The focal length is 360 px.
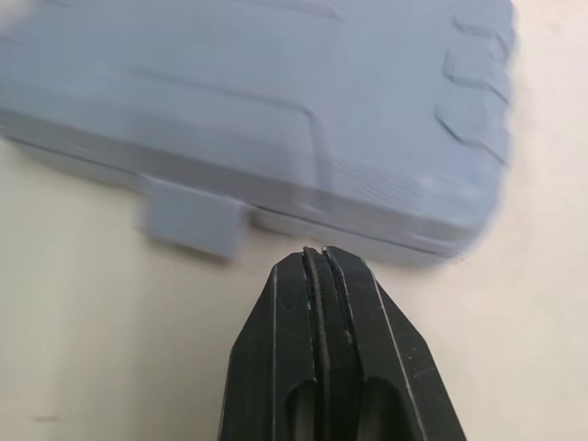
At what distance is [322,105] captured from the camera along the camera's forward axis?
0.336 feet

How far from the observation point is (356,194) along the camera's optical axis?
0.094m

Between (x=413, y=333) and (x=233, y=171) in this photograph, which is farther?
(x=233, y=171)

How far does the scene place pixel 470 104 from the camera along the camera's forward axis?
0.354 ft

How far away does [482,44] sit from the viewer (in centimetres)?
12.0

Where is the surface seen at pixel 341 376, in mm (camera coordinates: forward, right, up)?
(56, 8, -24)

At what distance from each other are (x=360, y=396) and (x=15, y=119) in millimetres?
128

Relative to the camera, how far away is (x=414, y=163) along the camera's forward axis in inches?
3.83

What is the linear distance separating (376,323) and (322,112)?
0.206 ft

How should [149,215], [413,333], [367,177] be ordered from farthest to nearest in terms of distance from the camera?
[149,215]
[367,177]
[413,333]

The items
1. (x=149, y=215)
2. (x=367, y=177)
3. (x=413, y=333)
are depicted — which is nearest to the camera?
(x=413, y=333)

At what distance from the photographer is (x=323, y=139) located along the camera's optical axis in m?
0.098

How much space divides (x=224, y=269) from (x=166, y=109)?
2.12 inches

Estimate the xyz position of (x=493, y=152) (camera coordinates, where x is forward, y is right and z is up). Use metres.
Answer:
(0.104, 0.059, 0.020)

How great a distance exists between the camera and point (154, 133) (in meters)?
0.101

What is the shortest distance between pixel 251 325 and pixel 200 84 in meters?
0.075

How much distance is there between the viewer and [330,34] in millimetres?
116

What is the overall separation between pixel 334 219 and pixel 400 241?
20 mm

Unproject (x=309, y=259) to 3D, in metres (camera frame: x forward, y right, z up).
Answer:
(0.079, 0.003, -0.008)

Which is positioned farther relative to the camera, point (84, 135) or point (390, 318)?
point (84, 135)

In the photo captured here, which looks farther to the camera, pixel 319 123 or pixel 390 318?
pixel 319 123

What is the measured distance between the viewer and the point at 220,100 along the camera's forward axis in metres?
0.103

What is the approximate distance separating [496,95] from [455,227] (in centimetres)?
5.1
